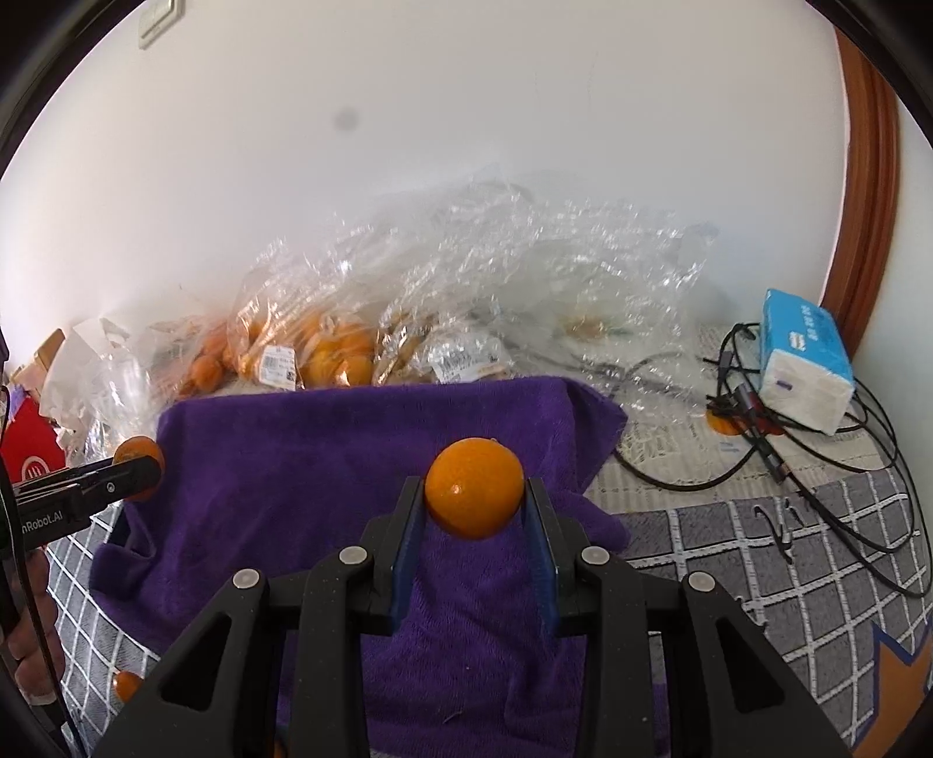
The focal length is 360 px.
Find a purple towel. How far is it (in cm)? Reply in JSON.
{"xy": [273, 483], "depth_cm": 22.4}
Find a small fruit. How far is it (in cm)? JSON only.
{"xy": [474, 485], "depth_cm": 10.2}
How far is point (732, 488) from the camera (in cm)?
18.4
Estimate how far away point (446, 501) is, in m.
0.10
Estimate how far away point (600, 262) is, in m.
0.24
